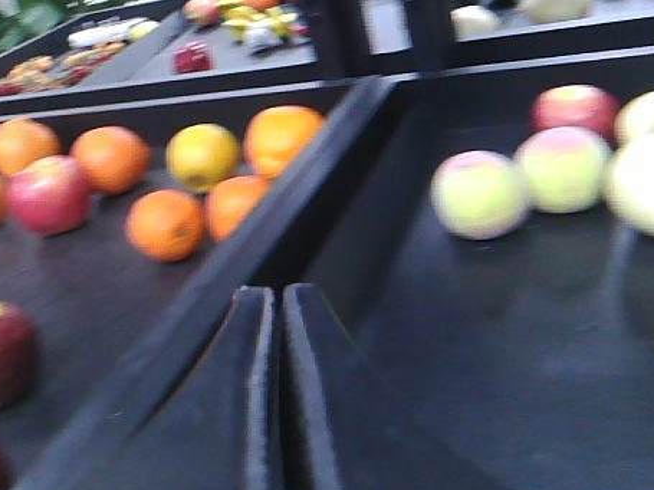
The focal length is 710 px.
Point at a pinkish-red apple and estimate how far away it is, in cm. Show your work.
Location: (51, 191)
Edge pixels: (40, 160), (58, 232)
Apparent size = √((58 - 40)² + (232 - 160)²) = 74 px
True size ≈ 9.2 cm
Distance from the camera = focal length · true size / apparent size = 710 · 9.2 / 74 = 88.3 cm
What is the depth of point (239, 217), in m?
0.687
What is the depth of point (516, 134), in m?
0.808
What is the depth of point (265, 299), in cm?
11.4
